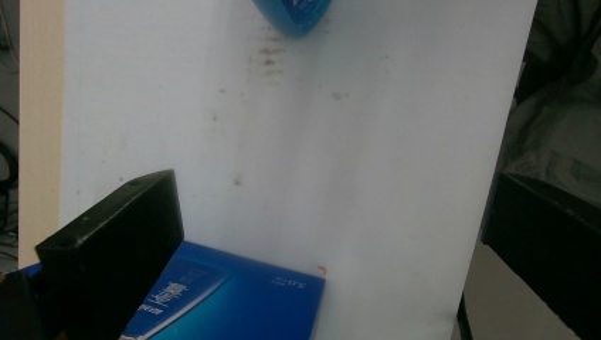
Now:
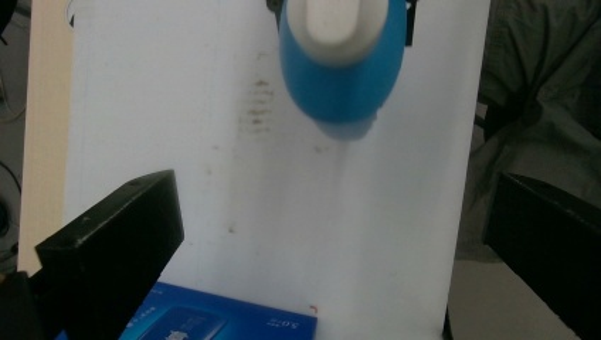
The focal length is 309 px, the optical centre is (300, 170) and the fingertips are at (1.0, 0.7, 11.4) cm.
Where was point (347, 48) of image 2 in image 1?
out of view
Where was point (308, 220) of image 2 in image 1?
[321, 175]
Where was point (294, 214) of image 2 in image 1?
[306, 168]
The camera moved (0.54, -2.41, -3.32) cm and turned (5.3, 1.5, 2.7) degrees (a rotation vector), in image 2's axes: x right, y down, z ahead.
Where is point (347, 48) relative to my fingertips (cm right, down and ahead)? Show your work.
In image 1: out of view, so can't triangulate
Estimated depth ≈ 9.6 cm
Right of the camera = (x - centre x) × depth / focal length = (347 - 300) × 9.6 / 309 = 1.5 cm
Down from the camera = (y - centre y) × depth / focal length = (48 - 170) × 9.6 / 309 = -3.8 cm
Offset = (right, down, depth) - fingertips = (1.5, -3.8, 9.6) - (1.0, 0.7, 11.4) = (0.5, -4.5, -1.8) cm
Would the fingertips close on that exact spot? no
